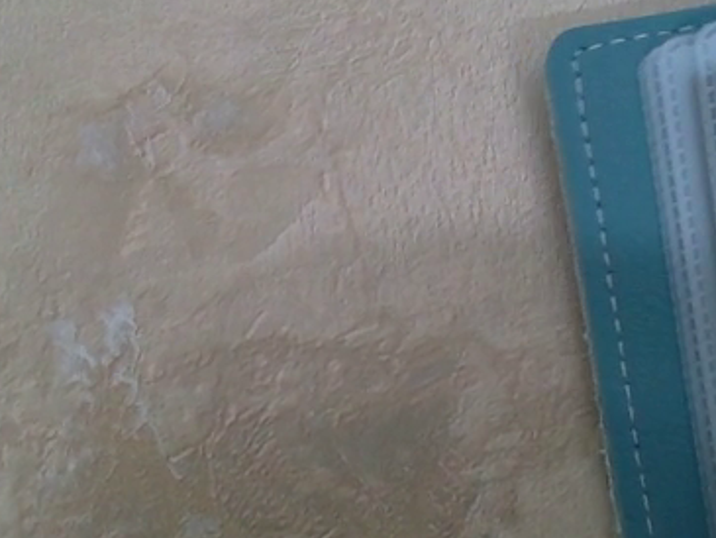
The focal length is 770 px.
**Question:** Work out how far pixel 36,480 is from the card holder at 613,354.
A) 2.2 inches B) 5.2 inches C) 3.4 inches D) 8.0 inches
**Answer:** C

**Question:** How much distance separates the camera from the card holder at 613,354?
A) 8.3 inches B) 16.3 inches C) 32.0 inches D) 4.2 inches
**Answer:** D

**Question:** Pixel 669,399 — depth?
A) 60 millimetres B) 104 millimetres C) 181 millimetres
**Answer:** B

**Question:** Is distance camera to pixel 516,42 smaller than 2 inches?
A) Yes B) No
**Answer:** B

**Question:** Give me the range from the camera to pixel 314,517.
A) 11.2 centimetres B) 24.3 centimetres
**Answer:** A

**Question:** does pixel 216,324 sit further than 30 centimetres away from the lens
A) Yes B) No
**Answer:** B

